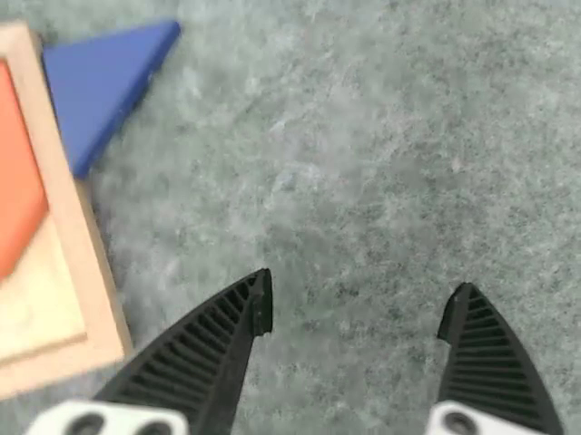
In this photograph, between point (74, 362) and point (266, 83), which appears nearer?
point (74, 362)

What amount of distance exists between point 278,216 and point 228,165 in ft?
0.09

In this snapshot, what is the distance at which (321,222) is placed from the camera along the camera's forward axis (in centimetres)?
15.7

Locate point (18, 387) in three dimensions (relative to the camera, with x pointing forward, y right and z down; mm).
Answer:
(137, -89, 59)

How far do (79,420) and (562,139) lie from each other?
18.8 cm

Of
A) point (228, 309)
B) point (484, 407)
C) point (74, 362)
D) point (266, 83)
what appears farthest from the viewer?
point (266, 83)

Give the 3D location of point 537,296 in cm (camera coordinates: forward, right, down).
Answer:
(16.1, 9.8, 3.3)

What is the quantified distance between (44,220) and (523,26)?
0.660 ft

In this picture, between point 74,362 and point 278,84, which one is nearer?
point 74,362

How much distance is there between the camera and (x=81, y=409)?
73 millimetres

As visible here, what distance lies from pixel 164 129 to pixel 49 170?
0.137ft

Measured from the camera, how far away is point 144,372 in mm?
84

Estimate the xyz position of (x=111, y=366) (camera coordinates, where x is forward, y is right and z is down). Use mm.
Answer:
(146, -62, 55)

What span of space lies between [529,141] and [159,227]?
0.488ft

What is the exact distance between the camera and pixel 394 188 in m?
0.16

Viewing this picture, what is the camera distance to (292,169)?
157 mm

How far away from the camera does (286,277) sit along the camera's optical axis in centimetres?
15.4

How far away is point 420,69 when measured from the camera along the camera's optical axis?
6.49 inches

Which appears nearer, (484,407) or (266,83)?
(484,407)

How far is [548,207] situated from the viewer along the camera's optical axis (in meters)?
0.16

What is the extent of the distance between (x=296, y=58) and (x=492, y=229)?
0.10 m

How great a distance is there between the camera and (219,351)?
0.10 m

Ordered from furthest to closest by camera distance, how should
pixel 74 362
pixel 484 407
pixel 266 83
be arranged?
pixel 266 83 → pixel 74 362 → pixel 484 407
